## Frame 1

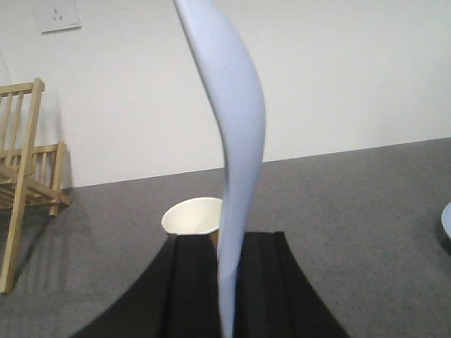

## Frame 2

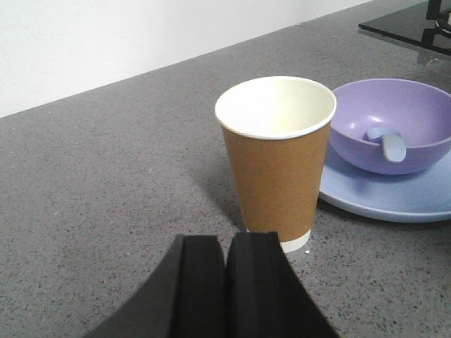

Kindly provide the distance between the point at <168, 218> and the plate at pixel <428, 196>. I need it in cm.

24.6

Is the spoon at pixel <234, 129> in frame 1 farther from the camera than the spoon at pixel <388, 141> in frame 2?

no

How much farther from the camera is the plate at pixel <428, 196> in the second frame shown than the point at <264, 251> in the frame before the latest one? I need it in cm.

26.4

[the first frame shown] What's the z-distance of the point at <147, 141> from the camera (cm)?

92.4

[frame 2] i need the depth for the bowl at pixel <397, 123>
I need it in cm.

45.0

